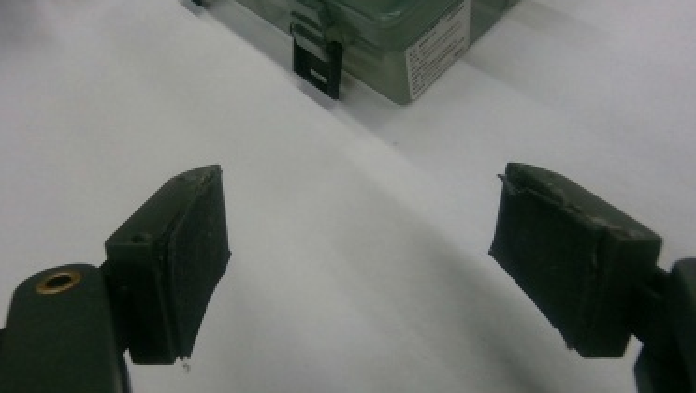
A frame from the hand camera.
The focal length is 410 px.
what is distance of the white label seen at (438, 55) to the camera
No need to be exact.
Roughly 16 cm.
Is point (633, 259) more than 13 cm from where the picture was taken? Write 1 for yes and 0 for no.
0
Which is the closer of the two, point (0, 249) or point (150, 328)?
It looks like point (150, 328) is nearer.
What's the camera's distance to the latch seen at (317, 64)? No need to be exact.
It's about 17 cm away.
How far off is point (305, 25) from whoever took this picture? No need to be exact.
16 cm.
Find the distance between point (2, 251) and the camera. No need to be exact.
Around 18 cm.
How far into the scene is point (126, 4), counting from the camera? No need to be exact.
I'd say 26 cm.
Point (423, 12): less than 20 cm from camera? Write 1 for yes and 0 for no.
1
